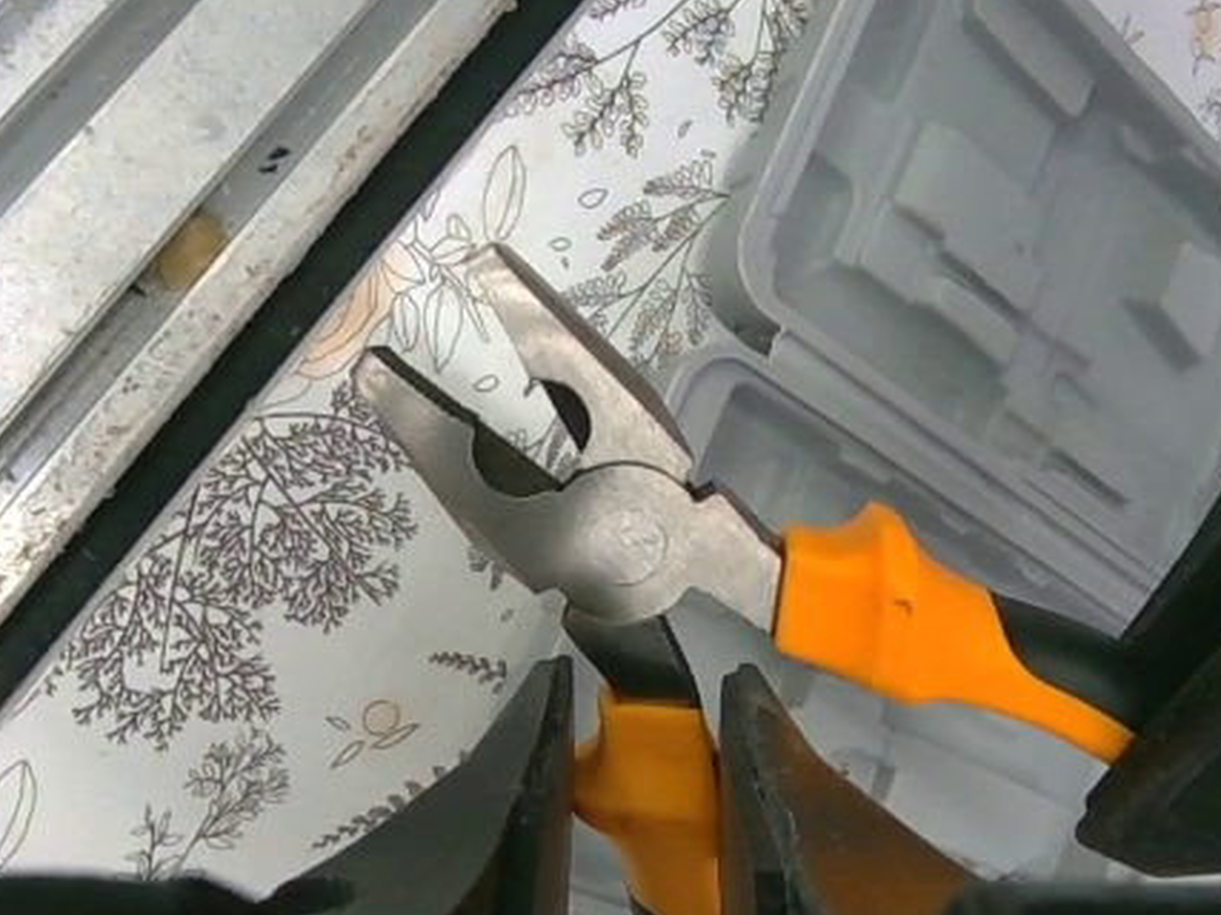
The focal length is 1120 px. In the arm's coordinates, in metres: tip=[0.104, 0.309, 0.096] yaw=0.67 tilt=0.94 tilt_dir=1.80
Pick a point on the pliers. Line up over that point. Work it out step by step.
Pliers: pixel (627, 536)
Where the gripper would land: (427, 619)
Error right in the image ≈ -0.009 m (as if seen from straight overhead; perspective puts the point's pixel right of the landing spot)
Error up in the image ≈ 0.020 m
Image right, in the arm's axes = (cos(yaw), sin(yaw)) = (cos(0.67), sin(0.67)) = (0.784, 0.621)
Image up, in the arm's axes = (-sin(yaw), cos(yaw)) = (-0.621, 0.784)
Move = error right * image right + error up * image up = -0.009 * (0.784, 0.621) + 0.020 * (-0.621, 0.784) = (-0.019, 0.010) m
Target = tip + move = (0.104, 0.309) + (-0.019, 0.010) = (0.085, 0.319) m
Distance to move = sqrt((-0.019)^2 + 0.010^2) = 0.021 m
Lined up before the move (within 0.02 m)? 0.021 >= 0.02, so no
